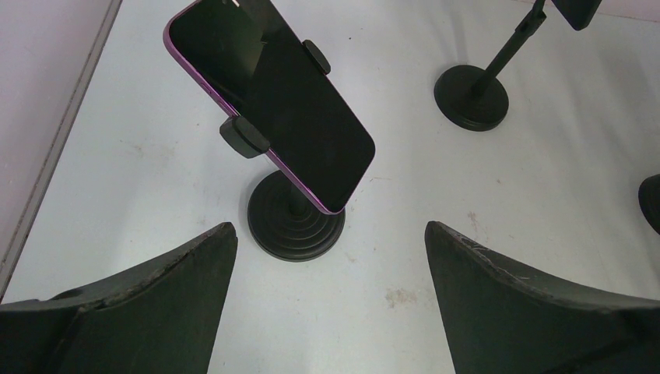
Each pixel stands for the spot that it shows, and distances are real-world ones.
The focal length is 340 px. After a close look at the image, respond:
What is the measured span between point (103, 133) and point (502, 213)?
1.673 feet

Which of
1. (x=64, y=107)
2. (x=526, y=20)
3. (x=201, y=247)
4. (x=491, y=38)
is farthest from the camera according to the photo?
(x=491, y=38)

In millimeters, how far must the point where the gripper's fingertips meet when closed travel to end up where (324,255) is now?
240

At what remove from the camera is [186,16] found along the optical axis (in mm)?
168

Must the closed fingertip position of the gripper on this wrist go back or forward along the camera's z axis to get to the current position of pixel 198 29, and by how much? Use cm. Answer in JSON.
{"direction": "forward", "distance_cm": 2.2}

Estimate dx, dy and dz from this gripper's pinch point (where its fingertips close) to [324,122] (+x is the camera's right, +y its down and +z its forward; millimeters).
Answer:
(-3, -61, 73)

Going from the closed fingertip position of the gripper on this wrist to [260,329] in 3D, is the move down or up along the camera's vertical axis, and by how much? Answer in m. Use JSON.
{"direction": "down", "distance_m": 0.128}

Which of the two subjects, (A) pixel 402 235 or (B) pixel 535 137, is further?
(B) pixel 535 137

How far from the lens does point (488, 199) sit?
17.38 inches

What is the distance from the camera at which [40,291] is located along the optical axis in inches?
12.89

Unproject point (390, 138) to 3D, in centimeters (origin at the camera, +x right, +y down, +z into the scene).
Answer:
(7.9, -6.7, 45.7)

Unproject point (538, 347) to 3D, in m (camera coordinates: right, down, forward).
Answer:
(0.042, 0.032, 0.067)

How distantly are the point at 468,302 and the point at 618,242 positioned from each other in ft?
1.59

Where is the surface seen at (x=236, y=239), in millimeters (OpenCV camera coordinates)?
(-45, 24, 155)

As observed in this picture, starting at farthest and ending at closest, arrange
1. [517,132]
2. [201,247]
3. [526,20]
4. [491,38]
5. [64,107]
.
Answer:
[491,38] > [517,132] > [64,107] > [526,20] > [201,247]

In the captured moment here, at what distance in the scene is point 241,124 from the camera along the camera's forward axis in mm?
183

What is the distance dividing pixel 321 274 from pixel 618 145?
0.50m

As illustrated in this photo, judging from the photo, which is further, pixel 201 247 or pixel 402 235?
pixel 402 235

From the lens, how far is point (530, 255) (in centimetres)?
41.8

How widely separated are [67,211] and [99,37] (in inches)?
10.53

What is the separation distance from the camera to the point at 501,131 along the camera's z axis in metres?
0.49

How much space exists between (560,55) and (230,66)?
0.62 metres

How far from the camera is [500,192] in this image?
44.9 centimetres

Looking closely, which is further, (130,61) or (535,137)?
(535,137)

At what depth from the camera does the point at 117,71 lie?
17.21 inches

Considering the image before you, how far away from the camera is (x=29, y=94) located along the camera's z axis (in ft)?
1.27

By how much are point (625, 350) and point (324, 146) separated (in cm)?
18.6
